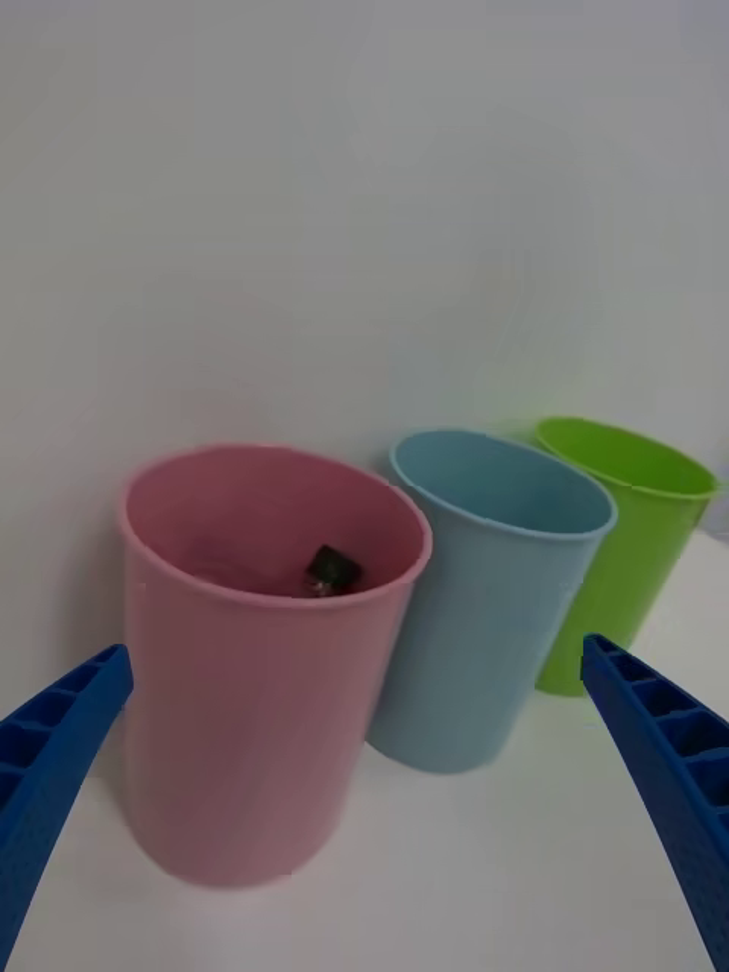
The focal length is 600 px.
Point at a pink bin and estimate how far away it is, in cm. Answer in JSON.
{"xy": [246, 720], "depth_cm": 28.7}
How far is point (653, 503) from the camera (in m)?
0.46
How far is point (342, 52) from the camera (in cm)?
34.4
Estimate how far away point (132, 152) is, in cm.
30.4
